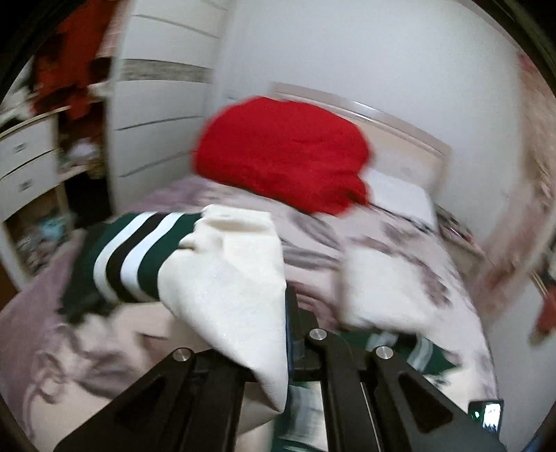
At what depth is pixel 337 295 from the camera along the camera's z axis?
1.829ft

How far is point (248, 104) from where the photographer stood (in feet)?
3.427

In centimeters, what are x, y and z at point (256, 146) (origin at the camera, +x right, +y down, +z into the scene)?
(-10.5, -43.2, 92.0)

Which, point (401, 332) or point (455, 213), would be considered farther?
point (455, 213)

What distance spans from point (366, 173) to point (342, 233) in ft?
2.106

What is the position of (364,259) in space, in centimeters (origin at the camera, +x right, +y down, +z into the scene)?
(24.4, 5.6, 57.7)

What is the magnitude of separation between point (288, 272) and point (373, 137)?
114.2 cm

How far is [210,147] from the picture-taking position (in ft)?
3.115

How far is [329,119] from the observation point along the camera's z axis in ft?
3.402

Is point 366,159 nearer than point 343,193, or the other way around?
point 343,193

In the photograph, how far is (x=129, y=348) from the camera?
0.294 meters

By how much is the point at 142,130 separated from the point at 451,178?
84.17 inches

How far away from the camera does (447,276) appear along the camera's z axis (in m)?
0.767

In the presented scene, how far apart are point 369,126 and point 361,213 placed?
658 mm

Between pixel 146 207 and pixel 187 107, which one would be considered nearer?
pixel 146 207

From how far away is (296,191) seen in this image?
33.41 inches

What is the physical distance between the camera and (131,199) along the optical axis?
3.740 ft
